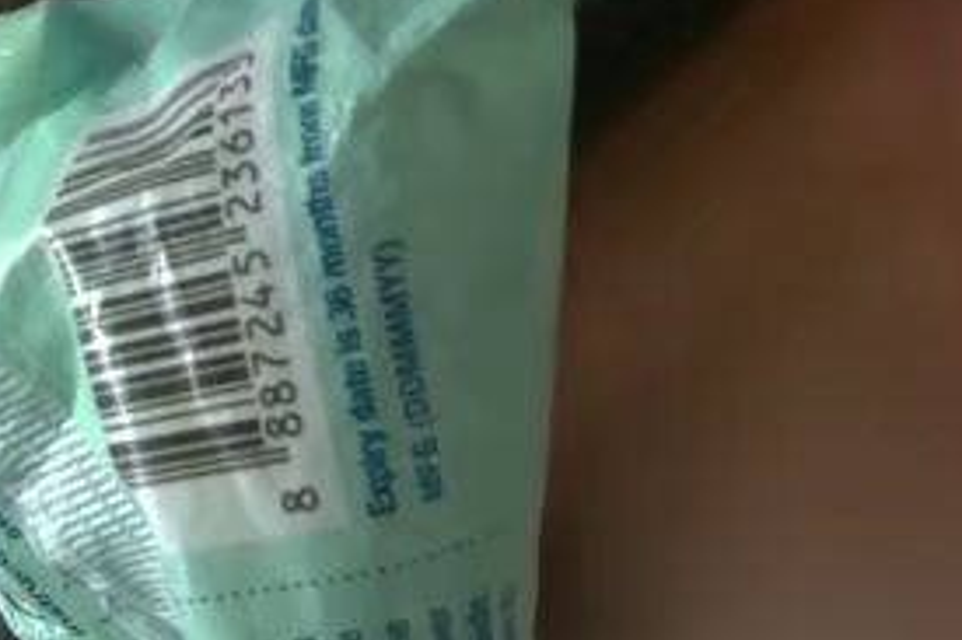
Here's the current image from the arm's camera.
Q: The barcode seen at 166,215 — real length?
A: 2.8 centimeters.
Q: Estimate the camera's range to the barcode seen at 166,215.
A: 6.8 centimeters.
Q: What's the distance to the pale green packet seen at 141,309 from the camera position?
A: 6.8 centimeters.
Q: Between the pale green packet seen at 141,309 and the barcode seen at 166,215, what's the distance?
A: 0.6 centimeters.
